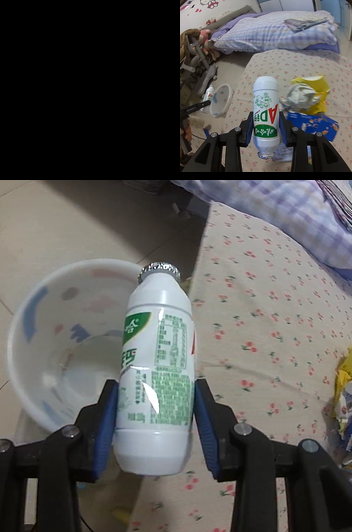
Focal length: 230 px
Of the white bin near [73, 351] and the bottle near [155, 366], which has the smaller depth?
the bottle
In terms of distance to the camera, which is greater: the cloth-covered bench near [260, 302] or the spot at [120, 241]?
the spot at [120, 241]
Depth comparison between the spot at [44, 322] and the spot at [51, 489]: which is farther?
the spot at [44, 322]
